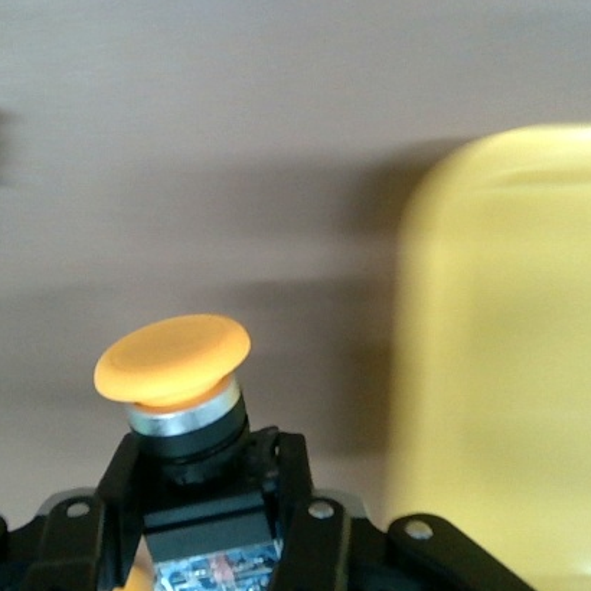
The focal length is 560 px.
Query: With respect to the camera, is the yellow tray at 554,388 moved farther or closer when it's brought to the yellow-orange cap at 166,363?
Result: closer
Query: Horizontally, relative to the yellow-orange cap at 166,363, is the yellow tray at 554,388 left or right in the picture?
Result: right
